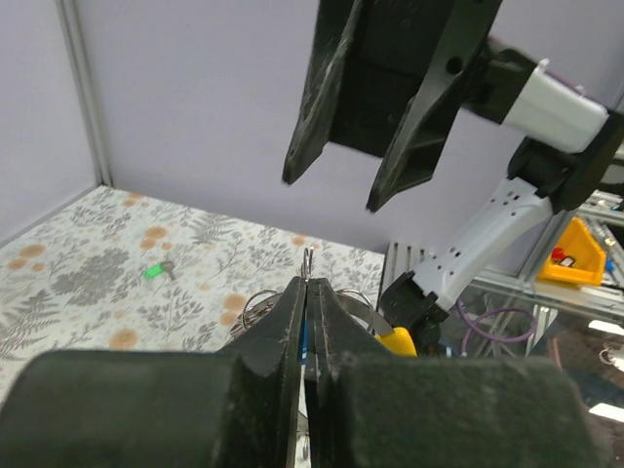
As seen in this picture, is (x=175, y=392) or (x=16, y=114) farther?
(x=16, y=114)

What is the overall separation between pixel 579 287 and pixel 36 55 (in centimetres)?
121.4

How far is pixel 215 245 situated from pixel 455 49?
67.7cm

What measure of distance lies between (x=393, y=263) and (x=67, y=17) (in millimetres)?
828

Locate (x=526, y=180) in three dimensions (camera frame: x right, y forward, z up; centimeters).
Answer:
(27.8, 49.2, 7.6)

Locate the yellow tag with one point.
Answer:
(399,340)

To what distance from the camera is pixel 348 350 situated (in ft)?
0.26

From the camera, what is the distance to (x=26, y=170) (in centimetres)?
75.6

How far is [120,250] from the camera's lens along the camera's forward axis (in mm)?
740

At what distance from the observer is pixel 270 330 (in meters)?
0.09

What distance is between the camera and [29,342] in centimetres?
55.1

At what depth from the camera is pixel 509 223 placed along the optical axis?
0.48 m

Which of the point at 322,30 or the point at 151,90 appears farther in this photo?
the point at 151,90

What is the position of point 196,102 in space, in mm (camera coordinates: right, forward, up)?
(-251, 802, 290)

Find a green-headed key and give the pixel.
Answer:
(155, 271)

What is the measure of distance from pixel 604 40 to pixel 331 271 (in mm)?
590

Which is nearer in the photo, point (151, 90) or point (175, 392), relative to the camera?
point (175, 392)

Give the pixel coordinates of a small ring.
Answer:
(308, 259)

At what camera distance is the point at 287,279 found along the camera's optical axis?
0.73 metres

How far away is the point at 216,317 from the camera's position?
0.63m
